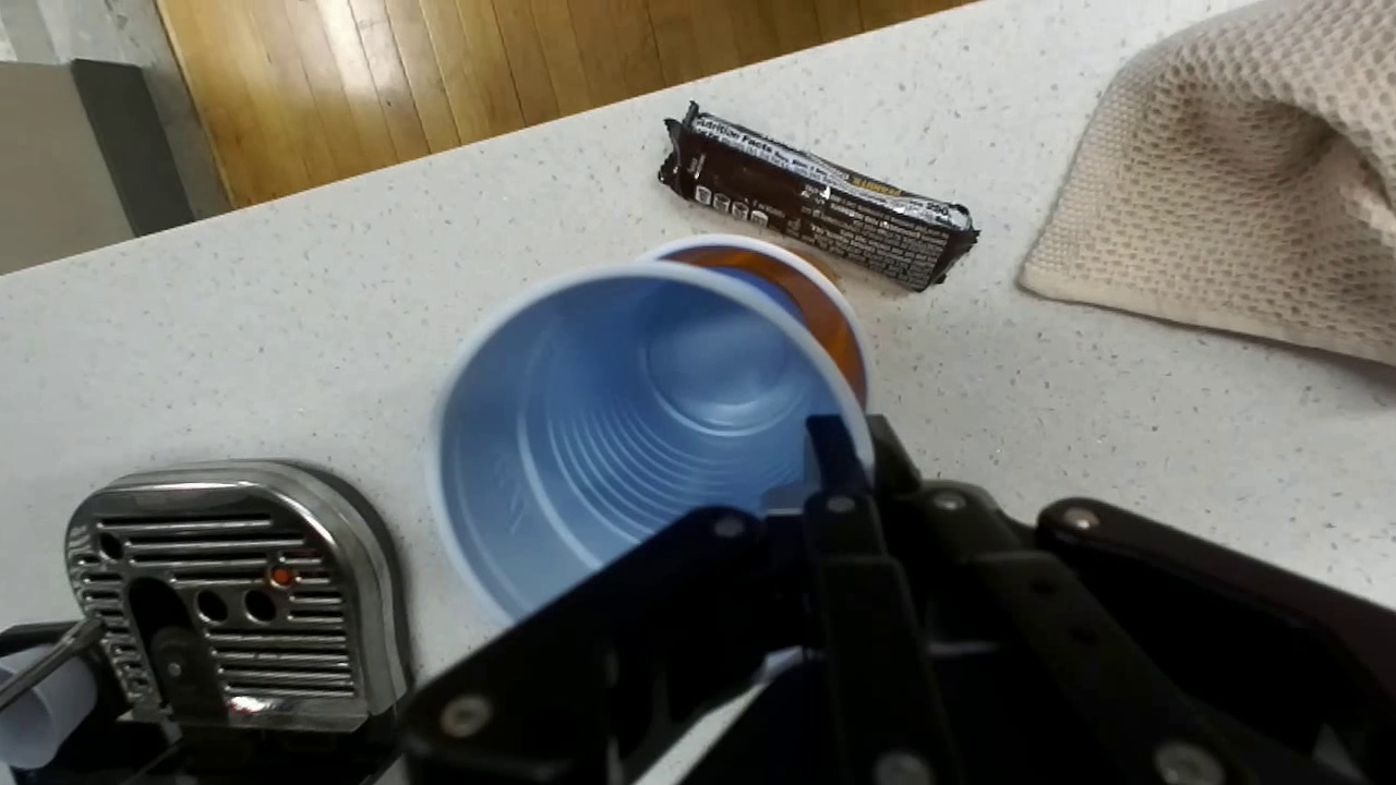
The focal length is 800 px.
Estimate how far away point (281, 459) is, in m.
0.440
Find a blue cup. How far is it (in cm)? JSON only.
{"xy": [637, 388], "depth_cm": 24.1}
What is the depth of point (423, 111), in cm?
121.1
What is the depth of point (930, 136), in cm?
31.4
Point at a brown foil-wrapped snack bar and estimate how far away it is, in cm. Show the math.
Position in the image: (768, 183)
Edge pixels: (673, 146), (960, 256)
Apparent span = sqrt((960 - 673)^2 + (256 - 146)^2) = 307 px
Physical span: about 12.0 cm
Depth = focal length * physical span / apparent span = 800 * 12.0 / 307 = 31.3 cm
